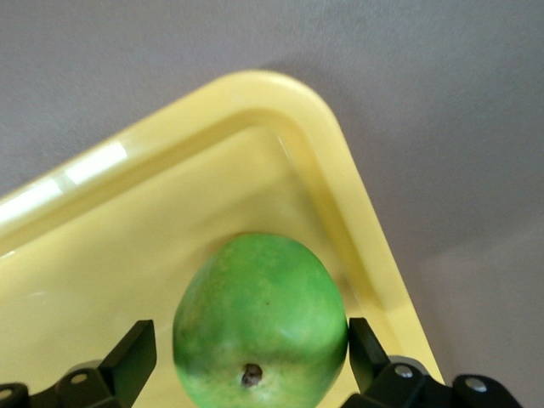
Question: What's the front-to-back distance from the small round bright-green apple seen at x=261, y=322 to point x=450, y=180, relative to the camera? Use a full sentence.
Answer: Seen from the camera, point x=450, y=180 lies further off than the small round bright-green apple seen at x=261, y=322 by about 2.0 in.

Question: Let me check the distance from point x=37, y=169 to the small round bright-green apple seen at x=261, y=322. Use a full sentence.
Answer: The segment joining point x=37, y=169 and the small round bright-green apple seen at x=261, y=322 has a length of 5.4 in.

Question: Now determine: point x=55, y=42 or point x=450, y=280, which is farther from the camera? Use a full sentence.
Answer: Of point x=55, y=42 and point x=450, y=280, the one sitting further away is point x=450, y=280.

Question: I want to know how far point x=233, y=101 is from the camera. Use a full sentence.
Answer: Measured from the camera, point x=233, y=101 is 5.0 in away.

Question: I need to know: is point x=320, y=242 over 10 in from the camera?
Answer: No

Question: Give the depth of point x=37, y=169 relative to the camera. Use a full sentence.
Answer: From the viewpoint of this photo, point x=37, y=169 is 6.5 in away.

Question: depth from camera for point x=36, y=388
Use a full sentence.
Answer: The camera is separated from point x=36, y=388 by 8.1 in.

